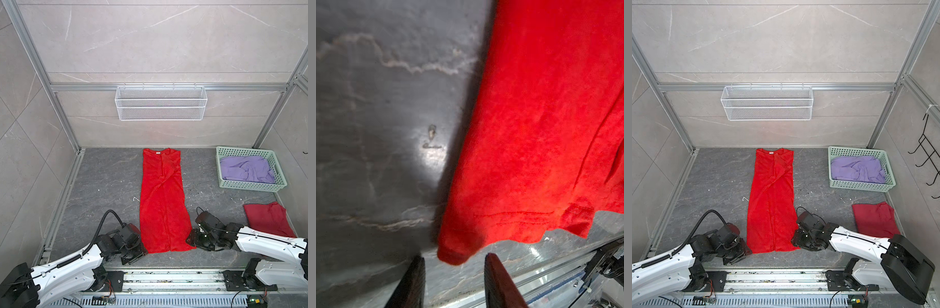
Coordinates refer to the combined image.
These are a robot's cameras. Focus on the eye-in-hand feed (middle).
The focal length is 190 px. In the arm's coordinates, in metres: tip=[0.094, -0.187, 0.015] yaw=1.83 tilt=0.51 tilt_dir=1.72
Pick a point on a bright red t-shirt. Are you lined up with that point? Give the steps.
Bright red t-shirt: at (564, 116)
Going straight down, the gripper lands at: (450, 263)
Offset right in the picture ~ 0.057 m
Offset up in the picture ~ 0.064 m
Picture right, in the arm's axes = (cos(yaw), sin(yaw)) = (cos(1.83), sin(1.83)) = (-0.256, 0.967)
Picture up, in the arm's axes = (-sin(yaw), cos(yaw)) = (-0.967, -0.256)
Move = offset right * picture right + offset up * picture up = 0.057 * (-0.256, 0.967) + 0.064 * (-0.967, -0.256) = (-0.076, 0.039) m
Target = tip + move = (0.094, -0.187) + (-0.076, 0.039) = (0.018, -0.148) m
Distance to move = sqrt((-0.076)**2 + 0.039**2) = 0.085 m
Lined up (within 0.02 m)? 0.085 >= 0.02, so no
